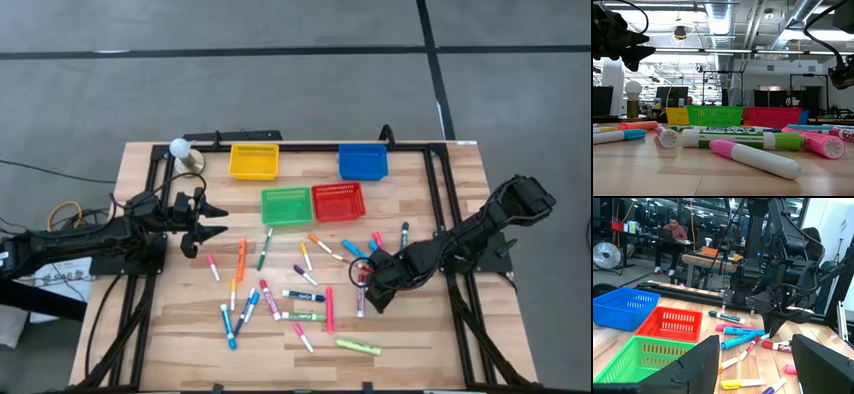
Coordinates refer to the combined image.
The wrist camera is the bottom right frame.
Quick one: depth of the red basket at (674, 324)? Roughly is fine. Answer in a sentence.
Answer: The red basket at (674, 324) sits about 0.50 metres away.
Figure out whether the red basket at (674, 324) lies left or right of the hand. Tell me briefly.
Answer: Left for the red basket at (674, 324).
